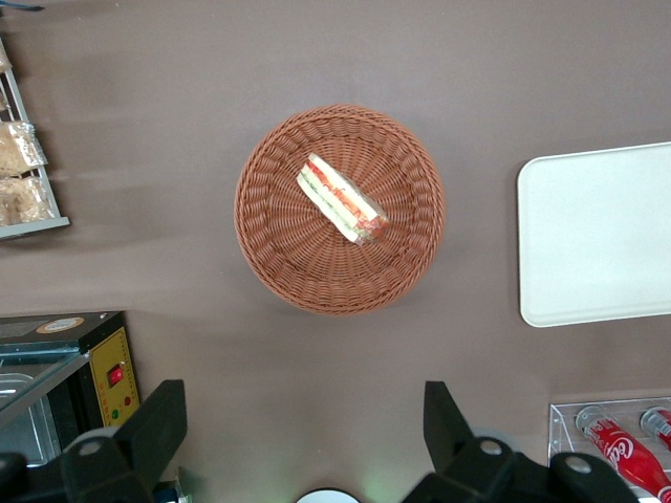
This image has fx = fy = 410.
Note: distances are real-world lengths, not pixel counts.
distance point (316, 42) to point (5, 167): 47.7 centimetres
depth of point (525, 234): 62.1 centimetres
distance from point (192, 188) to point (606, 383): 74.0 centimetres
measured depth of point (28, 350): 53.8 centimetres
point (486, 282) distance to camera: 63.9 centimetres
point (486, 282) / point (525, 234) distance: 9.4 centimetres
